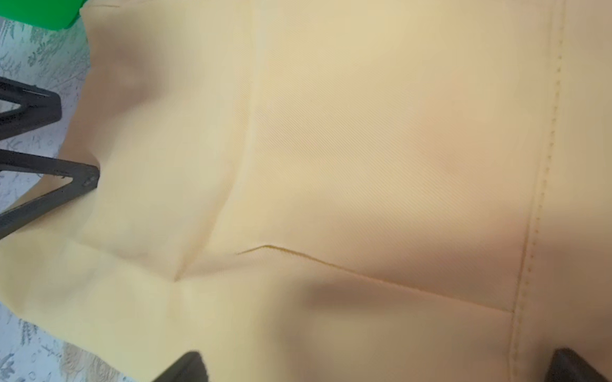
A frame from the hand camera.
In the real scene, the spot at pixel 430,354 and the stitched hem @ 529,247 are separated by 4.6 centimeters, point to point.
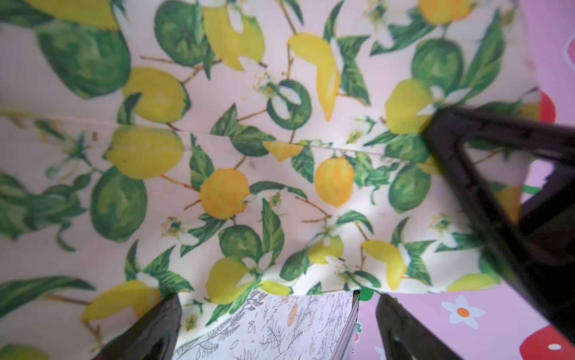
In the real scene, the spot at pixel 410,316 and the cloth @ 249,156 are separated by 9.0 centimeters, point to point.
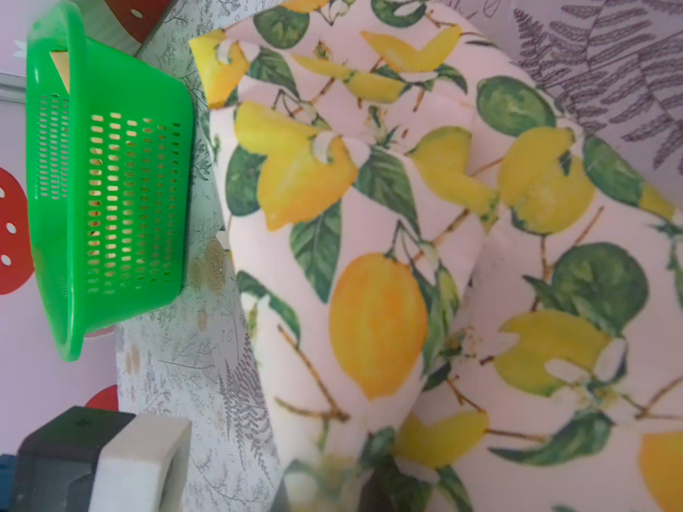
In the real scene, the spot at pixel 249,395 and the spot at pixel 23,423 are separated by 51.2 centimeters, point to point.
